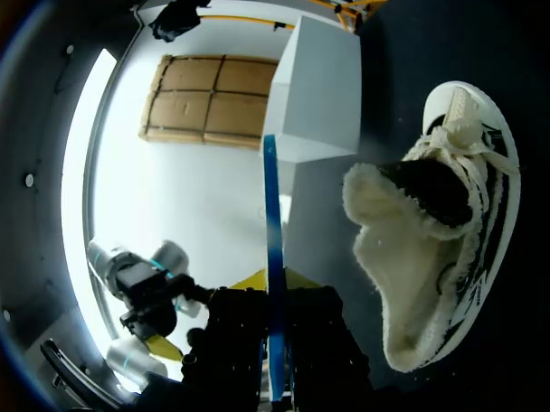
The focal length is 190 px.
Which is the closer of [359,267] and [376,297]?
[376,297]

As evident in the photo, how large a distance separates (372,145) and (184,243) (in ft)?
5.05

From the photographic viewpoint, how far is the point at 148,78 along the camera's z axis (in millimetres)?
1210

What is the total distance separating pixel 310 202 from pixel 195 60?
1.58 meters

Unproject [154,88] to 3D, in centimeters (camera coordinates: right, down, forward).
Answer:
(-99.7, -96.2, 111.8)

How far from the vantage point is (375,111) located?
25.4cm

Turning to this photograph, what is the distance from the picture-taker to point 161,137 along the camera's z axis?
1.23 meters

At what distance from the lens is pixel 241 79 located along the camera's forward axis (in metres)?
1.25

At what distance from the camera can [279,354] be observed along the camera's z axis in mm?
77

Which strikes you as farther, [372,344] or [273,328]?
[372,344]

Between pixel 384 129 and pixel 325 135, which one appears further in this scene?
pixel 325 135

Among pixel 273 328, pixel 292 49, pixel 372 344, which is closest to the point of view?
pixel 273 328

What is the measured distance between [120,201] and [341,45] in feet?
6.04

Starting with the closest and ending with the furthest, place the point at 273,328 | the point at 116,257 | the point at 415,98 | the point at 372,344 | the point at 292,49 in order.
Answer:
the point at 273,328, the point at 415,98, the point at 372,344, the point at 116,257, the point at 292,49

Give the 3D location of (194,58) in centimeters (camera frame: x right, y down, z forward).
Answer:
(-69.8, -125.8, 116.5)

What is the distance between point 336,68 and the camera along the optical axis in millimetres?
275

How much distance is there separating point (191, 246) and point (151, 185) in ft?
1.99

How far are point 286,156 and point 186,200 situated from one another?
1.14 m

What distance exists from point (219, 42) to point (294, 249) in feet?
5.40

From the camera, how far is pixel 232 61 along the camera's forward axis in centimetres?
122.5

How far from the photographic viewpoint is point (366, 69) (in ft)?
0.87

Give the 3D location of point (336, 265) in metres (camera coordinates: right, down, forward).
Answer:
(0.116, 0.112, 0.336)

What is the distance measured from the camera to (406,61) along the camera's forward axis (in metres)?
0.17
